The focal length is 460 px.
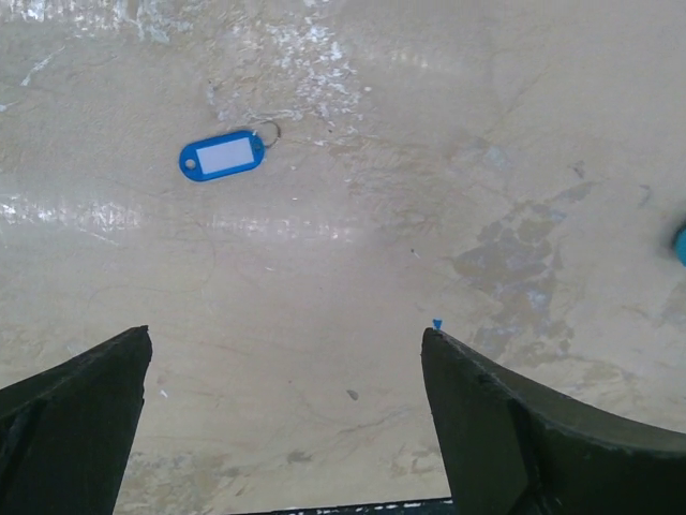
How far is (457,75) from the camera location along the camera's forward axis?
279 millimetres

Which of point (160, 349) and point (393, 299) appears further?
point (393, 299)

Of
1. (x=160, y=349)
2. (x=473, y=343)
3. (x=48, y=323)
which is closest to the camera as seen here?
(x=48, y=323)

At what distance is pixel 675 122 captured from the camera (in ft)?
1.113

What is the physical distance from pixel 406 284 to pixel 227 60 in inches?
7.55

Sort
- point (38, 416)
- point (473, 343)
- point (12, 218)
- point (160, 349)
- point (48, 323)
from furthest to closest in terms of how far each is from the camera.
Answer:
1. point (473, 343)
2. point (160, 349)
3. point (48, 323)
4. point (12, 218)
5. point (38, 416)

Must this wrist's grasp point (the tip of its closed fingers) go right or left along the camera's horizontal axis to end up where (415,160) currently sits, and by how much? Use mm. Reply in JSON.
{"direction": "right", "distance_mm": 64}

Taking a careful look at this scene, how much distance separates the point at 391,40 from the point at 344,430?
11.88 inches

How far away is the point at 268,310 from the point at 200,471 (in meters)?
0.163

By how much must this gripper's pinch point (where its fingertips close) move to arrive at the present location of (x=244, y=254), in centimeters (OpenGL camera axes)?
(-4.5, 2.7, -14.7)

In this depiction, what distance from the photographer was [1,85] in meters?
0.216

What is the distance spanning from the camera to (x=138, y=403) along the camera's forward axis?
5.19 inches

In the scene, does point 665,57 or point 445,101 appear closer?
point 445,101

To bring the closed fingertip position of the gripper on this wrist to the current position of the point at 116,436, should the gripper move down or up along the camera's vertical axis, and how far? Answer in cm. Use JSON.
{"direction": "down", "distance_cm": 2.1}

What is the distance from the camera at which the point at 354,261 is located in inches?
12.55

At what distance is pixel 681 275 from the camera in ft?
1.366

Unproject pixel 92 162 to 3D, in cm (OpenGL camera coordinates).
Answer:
(-13.8, 5.2, -24.4)

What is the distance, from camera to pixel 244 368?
1.100 ft

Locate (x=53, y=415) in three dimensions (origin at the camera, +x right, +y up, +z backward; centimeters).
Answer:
(-5.6, -3.1, -8.4)

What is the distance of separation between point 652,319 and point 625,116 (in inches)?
8.08

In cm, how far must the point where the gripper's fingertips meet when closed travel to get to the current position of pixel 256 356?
19.7

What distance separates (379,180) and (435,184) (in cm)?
3.9

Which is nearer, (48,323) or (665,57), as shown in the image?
(48,323)

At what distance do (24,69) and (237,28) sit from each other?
108 mm

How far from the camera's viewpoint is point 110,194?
254mm

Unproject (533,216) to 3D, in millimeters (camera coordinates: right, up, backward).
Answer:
(137, 30, -343)

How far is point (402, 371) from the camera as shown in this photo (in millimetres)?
380
